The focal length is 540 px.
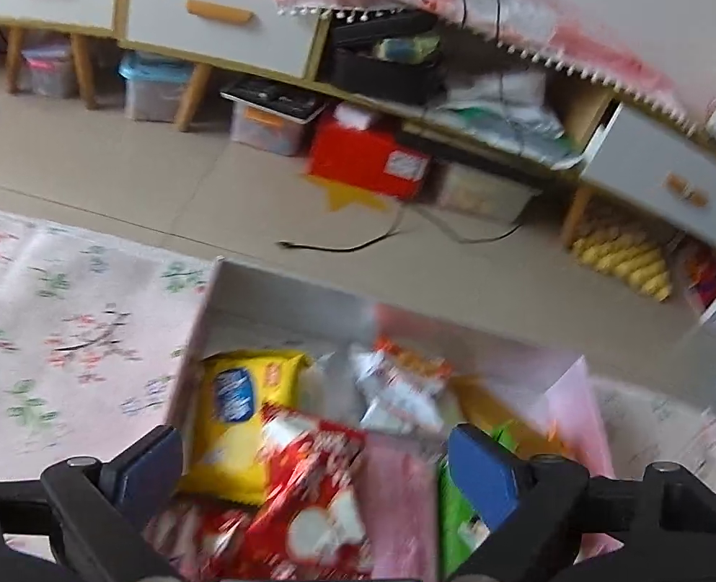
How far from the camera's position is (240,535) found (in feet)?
0.620

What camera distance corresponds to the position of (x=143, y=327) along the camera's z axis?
0.957 feet

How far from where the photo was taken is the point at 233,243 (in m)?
0.841

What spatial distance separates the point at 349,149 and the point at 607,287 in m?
0.629

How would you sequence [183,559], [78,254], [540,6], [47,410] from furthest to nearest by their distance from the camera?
[540,6], [78,254], [47,410], [183,559]

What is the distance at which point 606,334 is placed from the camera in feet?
3.207

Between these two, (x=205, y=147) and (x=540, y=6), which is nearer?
(x=540, y=6)

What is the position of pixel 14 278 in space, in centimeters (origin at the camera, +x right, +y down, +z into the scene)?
(-20.9, -1.0, 28.1)

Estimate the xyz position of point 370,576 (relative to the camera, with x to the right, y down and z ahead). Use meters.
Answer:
(0.007, 0.108, 0.183)

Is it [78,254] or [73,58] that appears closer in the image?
[78,254]

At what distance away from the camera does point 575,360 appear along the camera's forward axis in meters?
0.337

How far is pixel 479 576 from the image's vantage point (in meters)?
0.063

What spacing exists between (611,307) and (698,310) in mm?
359

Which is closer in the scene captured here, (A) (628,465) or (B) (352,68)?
(A) (628,465)

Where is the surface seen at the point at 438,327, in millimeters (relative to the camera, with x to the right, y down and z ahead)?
(49, 22, 323)

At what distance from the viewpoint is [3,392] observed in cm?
23.1

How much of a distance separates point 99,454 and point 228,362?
81mm

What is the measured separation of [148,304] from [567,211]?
1075mm

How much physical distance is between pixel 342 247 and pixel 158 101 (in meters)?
0.494

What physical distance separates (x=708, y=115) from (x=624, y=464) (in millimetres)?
964

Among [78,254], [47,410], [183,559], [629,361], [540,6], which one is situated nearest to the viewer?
[183,559]

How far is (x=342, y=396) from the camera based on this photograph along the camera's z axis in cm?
29.8

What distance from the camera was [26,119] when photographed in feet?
3.012
